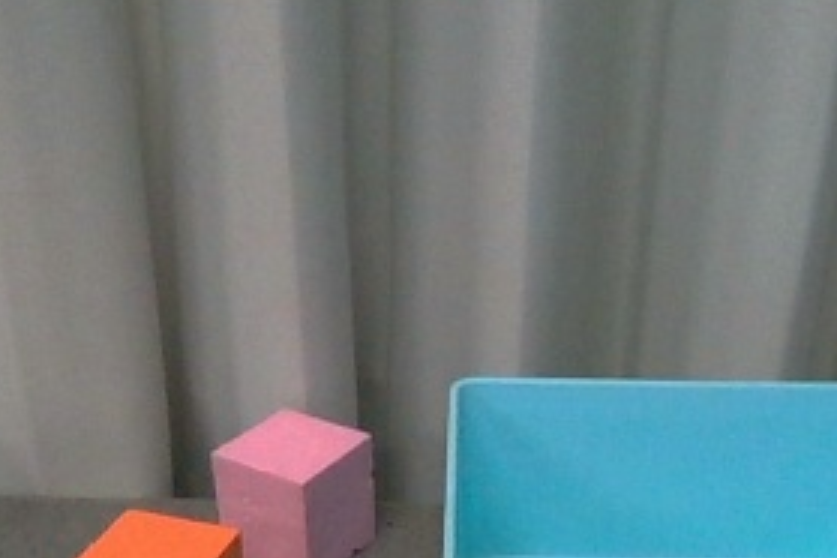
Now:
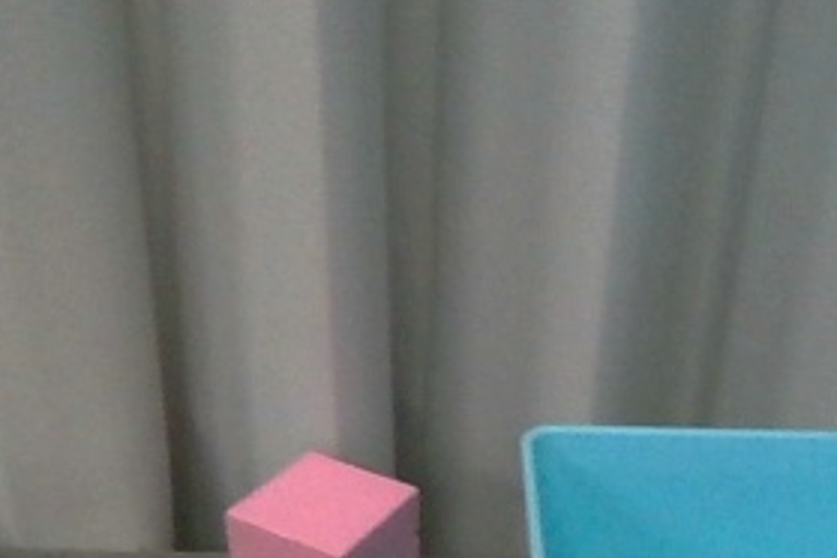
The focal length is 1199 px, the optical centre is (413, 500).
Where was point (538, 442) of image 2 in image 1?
[463, 390]
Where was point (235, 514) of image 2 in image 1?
[220, 453]
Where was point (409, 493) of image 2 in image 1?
[364, 438]
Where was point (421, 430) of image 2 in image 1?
[383, 400]
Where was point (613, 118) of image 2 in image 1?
[527, 129]
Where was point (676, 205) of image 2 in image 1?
[588, 202]
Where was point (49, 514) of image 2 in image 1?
[67, 464]
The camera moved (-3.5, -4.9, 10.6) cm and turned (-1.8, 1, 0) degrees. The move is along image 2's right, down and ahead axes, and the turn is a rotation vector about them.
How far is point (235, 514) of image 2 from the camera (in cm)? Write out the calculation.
Same point in image 1: (220, 453)
Lens distortion: small
Corrected for the turn = (220, 453) rotated by (1.8, -1, 0) degrees = (198, 415)
Disparity in y = 415 - 514 = -99 px
Pixels from centre = 415 - 500 = -85 px
Depth = (focal length · move down - pixels from centre · move ahead) / disparity = (1199 · (-4.9) - (-85) · 10.6) / (-99) = (-5875.1 - (-901)) / (-99) = -4974.1 / (-99) = 50.2 cm
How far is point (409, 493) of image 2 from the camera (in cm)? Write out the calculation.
Same point in image 1: (364, 438)
Lens distortion: small
Corrected for the turn = (364, 438) rotated by (1.8, -1, 0) degrees = (343, 400)
Disparity in y = 400 - 493 = -93 px
Pixels from centre = 400 - 500 = -100 px
Depth = (focal length · move down - pixels from centre · move ahead) / disparity = (1199 · (-4.9) - (-100) · 10.6) / (-93) = (-5875.1 - (-1060)) / (-93) = -4815.1 / (-93) = 51.8 cm
